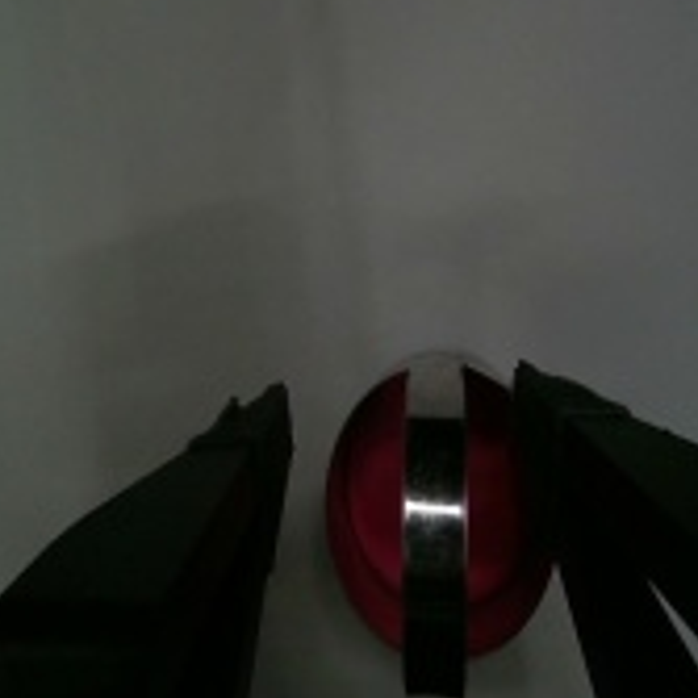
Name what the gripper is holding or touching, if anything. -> Possibly a round red object with a shiny strip
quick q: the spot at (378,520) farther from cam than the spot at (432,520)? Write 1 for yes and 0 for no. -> 1
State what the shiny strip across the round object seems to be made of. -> Shiny metal
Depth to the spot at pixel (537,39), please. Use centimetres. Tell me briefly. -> Maybe 16.8 cm.
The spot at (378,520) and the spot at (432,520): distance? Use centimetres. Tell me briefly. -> They're about 5.2 cm apart.
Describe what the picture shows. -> A dark two-fingered gripper is positioned around a round red object with a shiny strip across it, over a plain greyish surface in dim light.
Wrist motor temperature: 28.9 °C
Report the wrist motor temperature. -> The wrist motor temperature is 28.9 °C.
